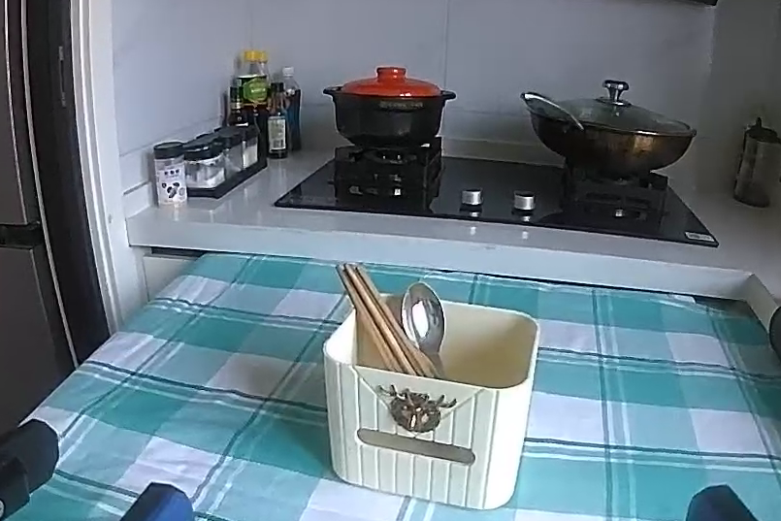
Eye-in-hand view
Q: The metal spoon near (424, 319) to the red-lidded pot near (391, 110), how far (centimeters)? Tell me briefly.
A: Between the metal spoon near (424, 319) and the red-lidded pot near (391, 110), the distance is 63.0 cm.
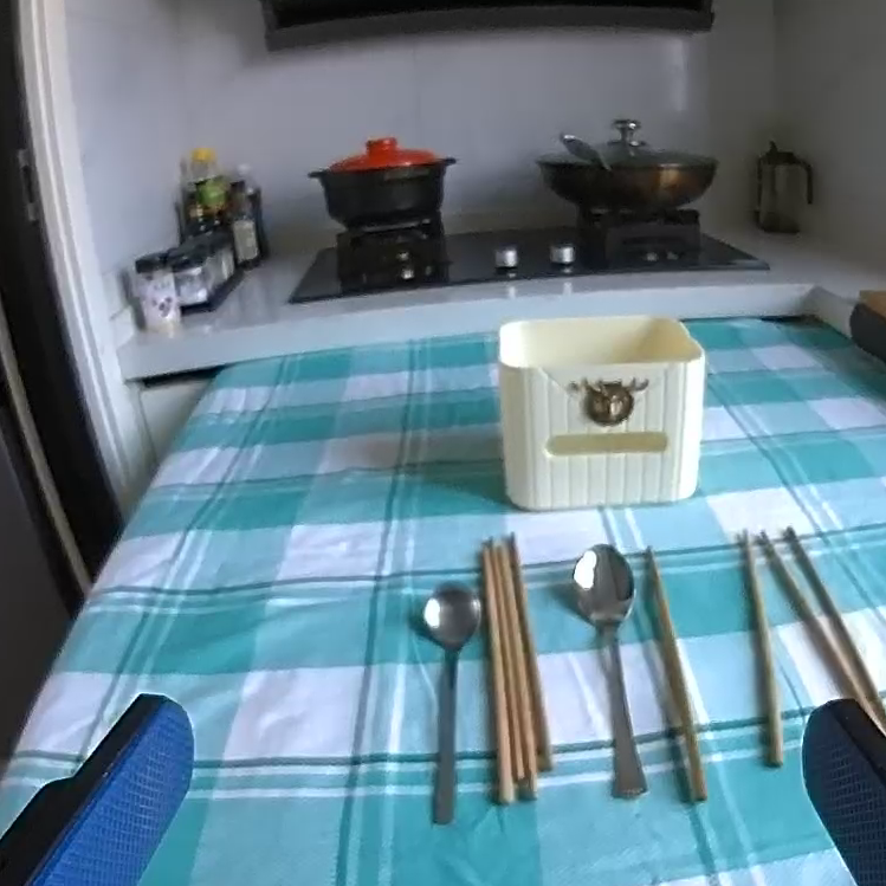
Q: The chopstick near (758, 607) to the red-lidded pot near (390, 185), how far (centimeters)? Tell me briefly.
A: Between the chopstick near (758, 607) and the red-lidded pot near (390, 185), the distance is 92.0 cm.
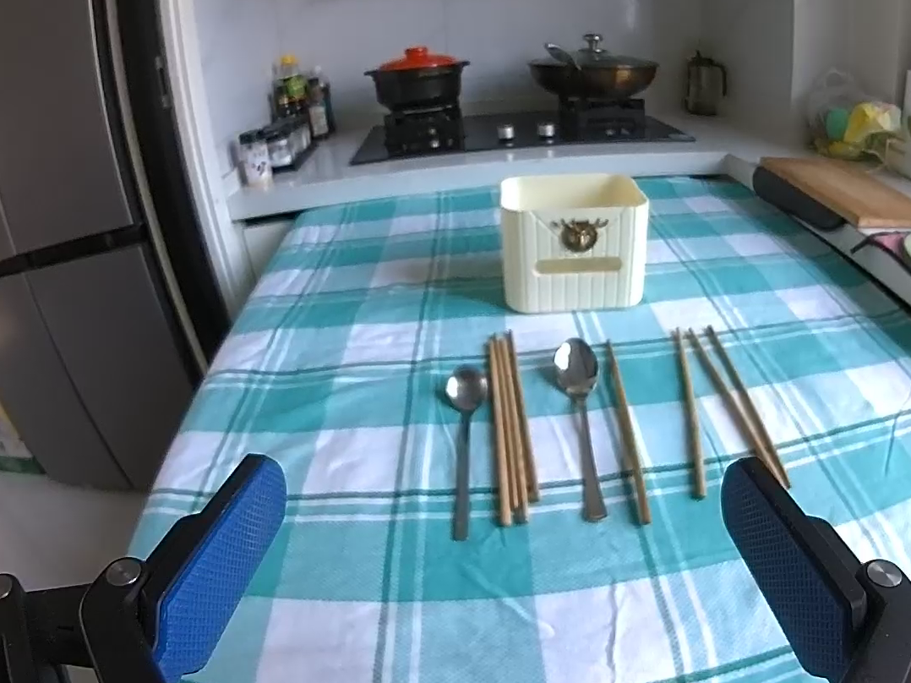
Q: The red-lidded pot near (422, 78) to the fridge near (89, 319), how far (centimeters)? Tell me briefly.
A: Between the red-lidded pot near (422, 78) and the fridge near (89, 319), the distance is 95.7 cm.
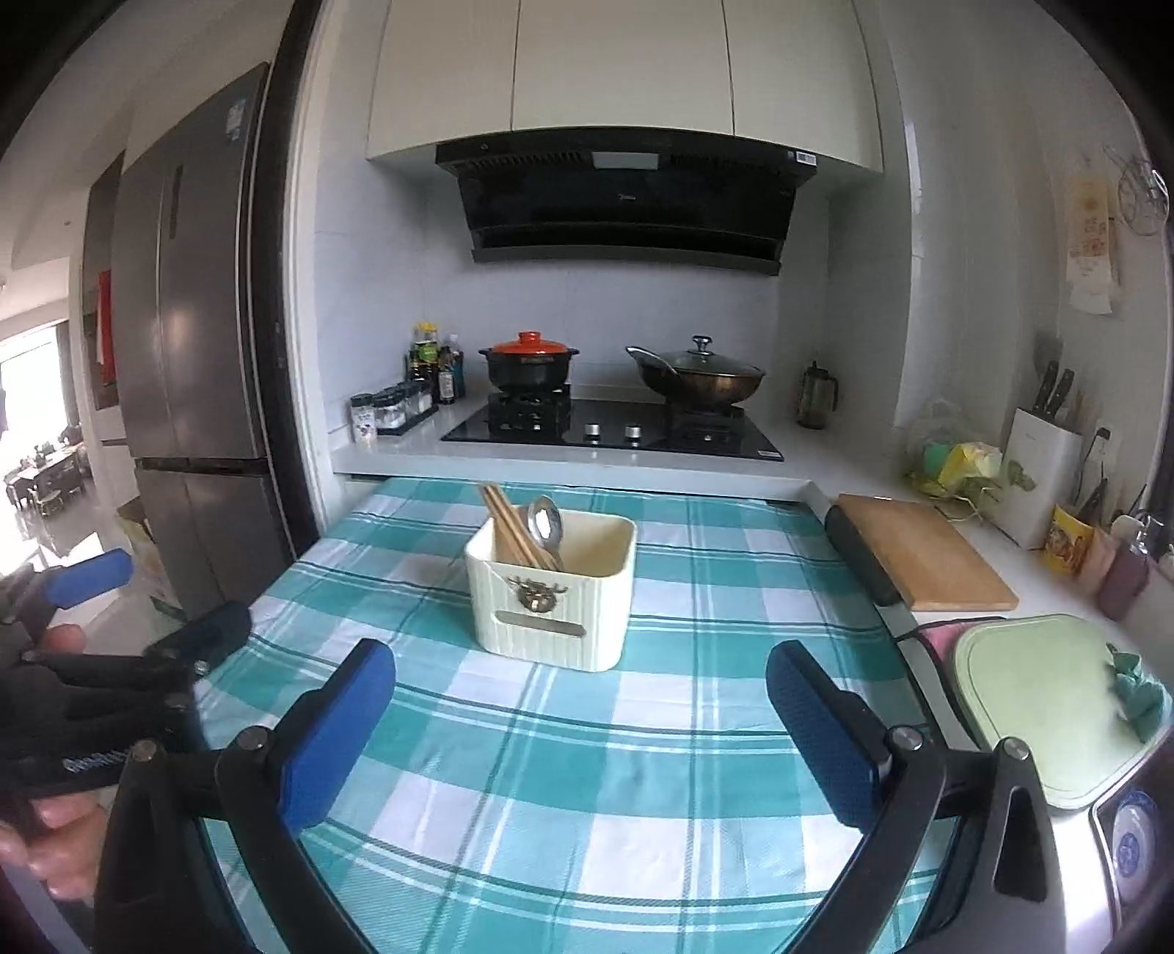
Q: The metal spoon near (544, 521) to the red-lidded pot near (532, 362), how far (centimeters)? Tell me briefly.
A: Between the metal spoon near (544, 521) and the red-lidded pot near (532, 362), the distance is 62.2 cm.
